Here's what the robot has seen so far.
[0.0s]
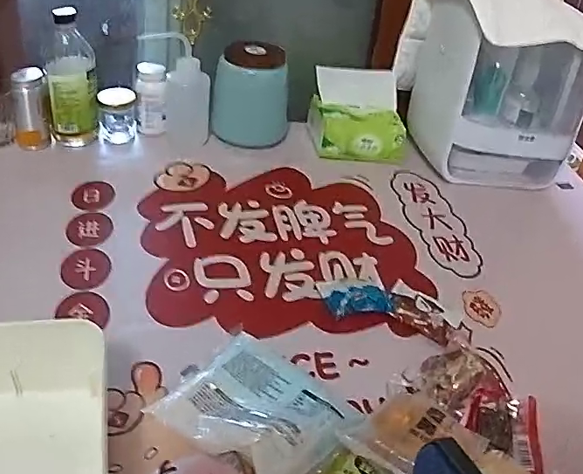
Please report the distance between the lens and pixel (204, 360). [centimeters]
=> 47.1 cm
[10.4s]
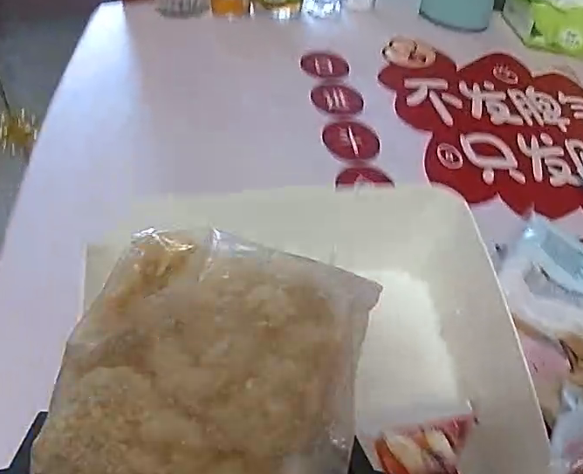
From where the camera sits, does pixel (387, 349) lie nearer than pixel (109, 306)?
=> Nope
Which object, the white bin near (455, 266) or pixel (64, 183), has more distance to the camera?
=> Pixel (64, 183)
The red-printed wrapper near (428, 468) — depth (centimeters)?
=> 25.3 cm
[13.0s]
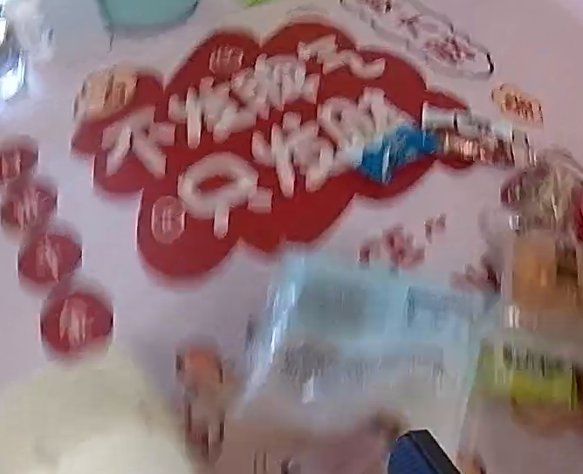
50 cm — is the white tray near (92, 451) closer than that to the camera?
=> Yep
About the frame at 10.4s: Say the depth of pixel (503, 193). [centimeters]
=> 47.9 cm
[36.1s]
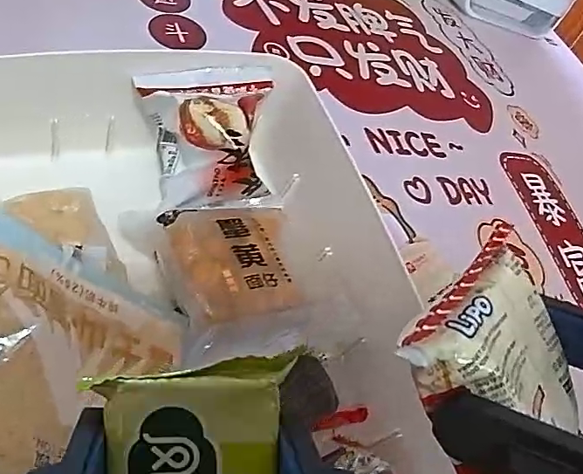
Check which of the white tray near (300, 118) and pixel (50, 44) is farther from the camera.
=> Pixel (50, 44)
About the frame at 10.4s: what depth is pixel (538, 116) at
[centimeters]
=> 57.2 cm
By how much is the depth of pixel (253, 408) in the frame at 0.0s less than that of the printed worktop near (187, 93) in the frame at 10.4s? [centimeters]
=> 13.7 cm
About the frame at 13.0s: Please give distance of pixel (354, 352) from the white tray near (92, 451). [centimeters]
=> 16.9 cm
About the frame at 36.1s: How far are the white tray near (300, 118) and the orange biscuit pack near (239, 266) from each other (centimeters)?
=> 12.3 cm
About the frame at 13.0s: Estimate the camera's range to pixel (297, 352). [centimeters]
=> 30.5 cm
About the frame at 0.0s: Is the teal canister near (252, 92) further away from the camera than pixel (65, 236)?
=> Yep
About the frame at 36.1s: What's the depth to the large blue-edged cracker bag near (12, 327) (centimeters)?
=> 17.0 cm
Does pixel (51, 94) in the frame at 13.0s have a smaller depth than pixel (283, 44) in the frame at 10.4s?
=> Yep
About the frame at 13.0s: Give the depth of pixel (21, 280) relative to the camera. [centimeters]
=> 37.4 cm
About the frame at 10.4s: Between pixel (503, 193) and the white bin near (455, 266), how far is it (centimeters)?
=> 16.5 cm
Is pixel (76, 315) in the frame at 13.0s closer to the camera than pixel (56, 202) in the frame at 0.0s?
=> Yep
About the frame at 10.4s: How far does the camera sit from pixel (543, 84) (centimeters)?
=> 62.3 cm
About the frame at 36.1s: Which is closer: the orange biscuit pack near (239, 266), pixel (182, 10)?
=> The orange biscuit pack near (239, 266)
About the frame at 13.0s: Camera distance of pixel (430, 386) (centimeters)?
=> 27.4 cm
